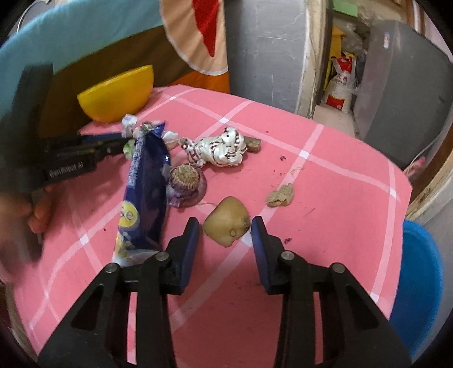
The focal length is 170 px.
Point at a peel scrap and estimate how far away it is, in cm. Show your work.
Position in the image: (280, 195)
Opposite edges: (278, 187), (281, 206)
Size in pixels = sqrt((281 - 278)**2 + (206 - 187)**2) = 19 px
Real size ~ 1.5 cm
Depth = focal length * real size / size in pixels = 170 * 1.5 / 19 = 13.4 cm
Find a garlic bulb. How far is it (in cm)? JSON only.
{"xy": [185, 178], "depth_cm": 13.5}
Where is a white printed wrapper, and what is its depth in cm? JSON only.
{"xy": [224, 149], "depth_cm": 14.4}
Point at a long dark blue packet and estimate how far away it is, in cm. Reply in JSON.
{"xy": [147, 181], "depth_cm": 11.7}
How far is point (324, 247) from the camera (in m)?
0.100
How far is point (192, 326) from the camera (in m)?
0.077
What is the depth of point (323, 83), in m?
1.038
